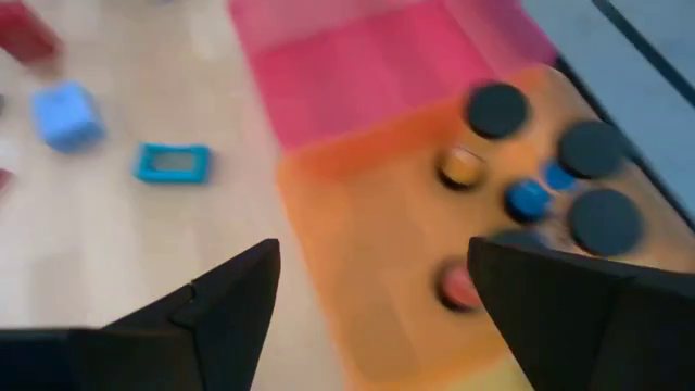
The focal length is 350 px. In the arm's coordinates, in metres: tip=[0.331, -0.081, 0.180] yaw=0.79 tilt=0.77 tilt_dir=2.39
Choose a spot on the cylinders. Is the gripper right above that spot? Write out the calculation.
Cylinders: pixel (526, 196)
Where the gripper would land: (365, 312)
Gap right in the image ≈ 0.137 m
Gap up in the image ≈ 0.091 m
Image right, in the arm's axes = (cos(yaw), sin(yaw)) = (cos(0.79), sin(0.79)) = (0.704, 0.710)
Image up, in the arm's axes = (-sin(yaw), cos(yaw)) = (-0.710, 0.704)
Move = gap right × image right + gap up × image up = 0.137 × (0.704, 0.710) + 0.091 × (-0.710, 0.704) = (0.032, 0.161) m
Goal = tip + move = (0.331, -0.081) + (0.032, 0.161) = (0.363, 0.080) m
Length of the move = √(0.032² + 0.161²) = 0.164 m
Lined up (within 0.02 m)? 0.164 ≥ 0.02, so no
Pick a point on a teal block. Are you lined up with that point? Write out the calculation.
Teal block: pixel (172, 163)
Where the gripper would land: (365, 312)
Gap right in the image ≈ -0.179 m
Gap up in the image ≈ 0.132 m
Image right, in the arm's axes = (cos(yaw), sin(yaw)) = (cos(0.79), sin(0.79)) = (0.704, 0.710)
Image up, in the arm's axes = (-sin(yaw), cos(yaw)) = (-0.710, 0.704)
Move = gap right × image right + gap up × image up = -0.179 × (0.704, 0.710) + 0.132 × (-0.710, 0.704) = (-0.220, -0.034) m
Goal = tip + move = (0.331, -0.081) + (-0.220, -0.034) = (0.111, -0.115) m
Length of the move = √((-0.220)² + (-0.034)²) = 0.223 m
Lined up (within 0.02 m)? 0.223 ≥ 0.02, so no
